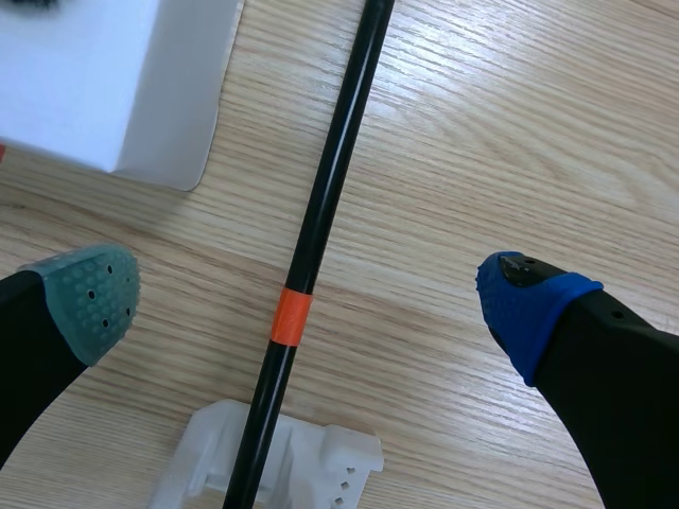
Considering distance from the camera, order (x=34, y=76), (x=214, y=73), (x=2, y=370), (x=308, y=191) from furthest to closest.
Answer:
(x=308, y=191), (x=214, y=73), (x=34, y=76), (x=2, y=370)

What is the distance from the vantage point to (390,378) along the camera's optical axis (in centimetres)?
19.5

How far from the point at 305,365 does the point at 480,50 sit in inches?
6.41

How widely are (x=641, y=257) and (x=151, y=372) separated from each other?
0.24 m

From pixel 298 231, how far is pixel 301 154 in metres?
0.03

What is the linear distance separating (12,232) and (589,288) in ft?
0.70

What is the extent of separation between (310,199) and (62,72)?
0.09m

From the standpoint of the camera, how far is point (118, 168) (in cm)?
10.2

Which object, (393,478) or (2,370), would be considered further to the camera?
(393,478)

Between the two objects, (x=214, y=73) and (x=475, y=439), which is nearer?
(x=214, y=73)

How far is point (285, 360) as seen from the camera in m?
0.16

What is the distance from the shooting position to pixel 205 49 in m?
0.14

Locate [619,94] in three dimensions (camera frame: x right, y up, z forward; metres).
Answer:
(0.127, 0.074, 0.191)

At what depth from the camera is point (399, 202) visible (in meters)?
0.19

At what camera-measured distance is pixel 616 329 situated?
7.0cm

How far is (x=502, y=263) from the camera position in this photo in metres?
0.10

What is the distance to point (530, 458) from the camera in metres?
0.20

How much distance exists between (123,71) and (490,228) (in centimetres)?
15.6

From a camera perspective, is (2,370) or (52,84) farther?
(52,84)

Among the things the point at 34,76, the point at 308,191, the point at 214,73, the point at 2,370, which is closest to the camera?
the point at 2,370

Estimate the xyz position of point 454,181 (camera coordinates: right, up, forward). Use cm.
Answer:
(4.9, 3.2, 18.9)

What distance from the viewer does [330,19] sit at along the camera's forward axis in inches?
6.99

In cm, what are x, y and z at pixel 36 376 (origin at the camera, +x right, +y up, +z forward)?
(-5.8, -2.3, 7.6)
